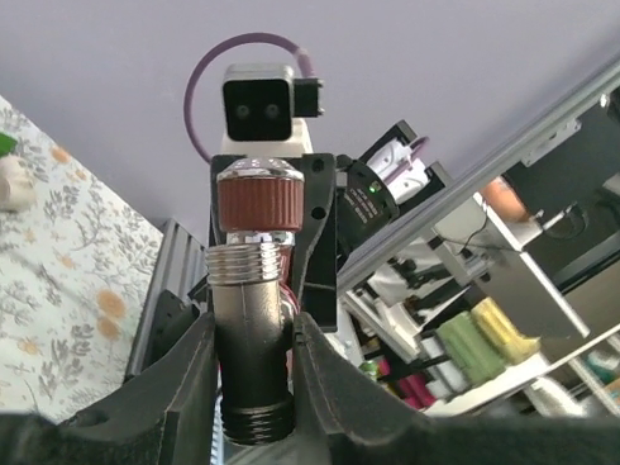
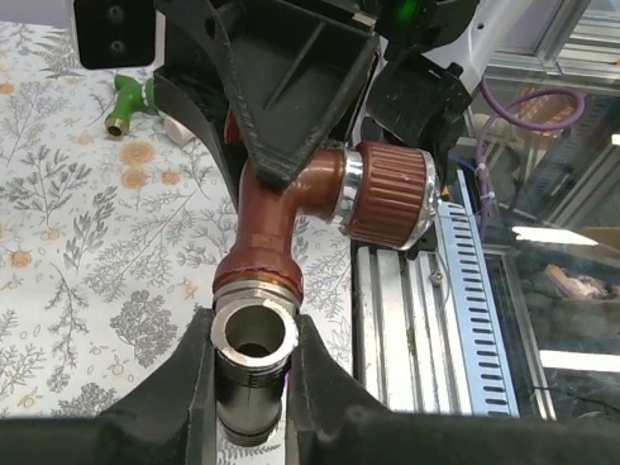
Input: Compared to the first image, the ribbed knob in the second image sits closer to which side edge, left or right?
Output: right
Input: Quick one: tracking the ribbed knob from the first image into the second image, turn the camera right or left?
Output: right
